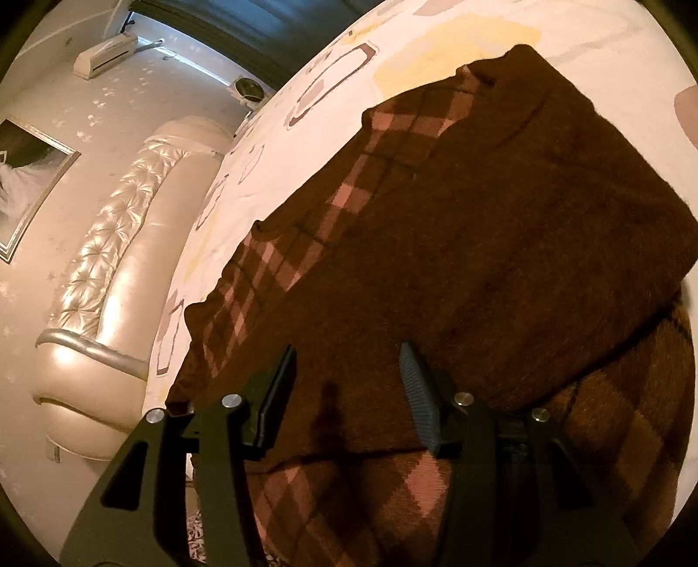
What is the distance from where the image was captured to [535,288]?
7.9 centimetres

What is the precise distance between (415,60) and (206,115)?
2203 millimetres

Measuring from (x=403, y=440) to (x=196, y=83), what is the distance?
9.828ft

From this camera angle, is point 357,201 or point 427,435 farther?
point 357,201

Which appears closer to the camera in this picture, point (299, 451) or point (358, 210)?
point (299, 451)

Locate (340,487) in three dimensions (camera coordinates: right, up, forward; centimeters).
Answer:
(-0.4, -9.8, 10.1)

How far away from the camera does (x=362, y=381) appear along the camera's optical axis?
0.120 m

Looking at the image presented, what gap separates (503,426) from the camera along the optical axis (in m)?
0.061

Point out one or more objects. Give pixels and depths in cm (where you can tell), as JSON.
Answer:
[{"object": "padded cream headboard", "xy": [114, 261]}, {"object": "brown sweater", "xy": [501, 244], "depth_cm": 9.3}, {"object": "air conditioner", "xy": [109, 47]}]

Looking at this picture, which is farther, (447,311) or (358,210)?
(358,210)

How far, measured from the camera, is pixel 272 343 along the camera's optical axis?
185 mm

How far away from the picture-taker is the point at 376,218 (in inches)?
6.16

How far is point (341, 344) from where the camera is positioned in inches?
5.40

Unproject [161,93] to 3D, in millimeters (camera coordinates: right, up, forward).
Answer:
(-1601, 1610, 1435)

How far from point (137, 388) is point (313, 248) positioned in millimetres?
943

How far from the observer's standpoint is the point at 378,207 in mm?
159

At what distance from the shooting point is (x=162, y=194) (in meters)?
1.071

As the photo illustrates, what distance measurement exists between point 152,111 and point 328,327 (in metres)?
2.343
